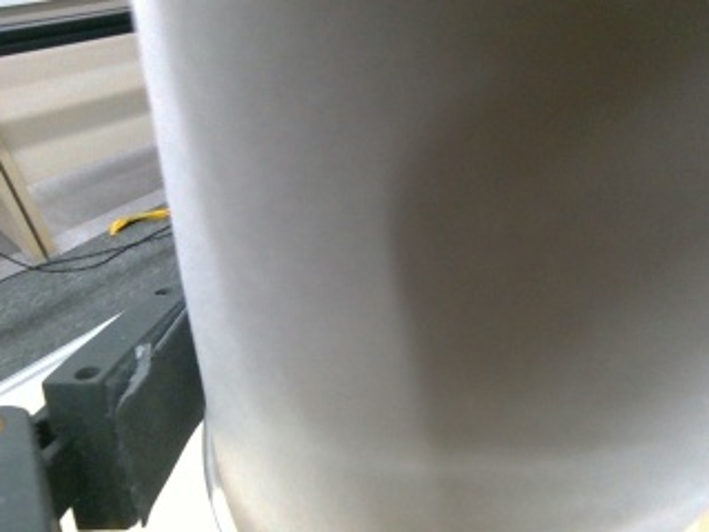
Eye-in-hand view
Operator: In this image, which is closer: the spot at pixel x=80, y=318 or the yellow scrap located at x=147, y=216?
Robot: spot at pixel x=80, y=318
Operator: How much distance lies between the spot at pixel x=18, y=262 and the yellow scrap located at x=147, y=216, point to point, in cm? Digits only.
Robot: 38.3
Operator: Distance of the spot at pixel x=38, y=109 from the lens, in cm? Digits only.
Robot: 124.6
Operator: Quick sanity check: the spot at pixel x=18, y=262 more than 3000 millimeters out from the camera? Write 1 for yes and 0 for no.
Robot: 0
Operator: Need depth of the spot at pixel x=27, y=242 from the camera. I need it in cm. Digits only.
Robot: 140.3
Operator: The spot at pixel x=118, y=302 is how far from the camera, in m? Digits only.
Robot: 1.343
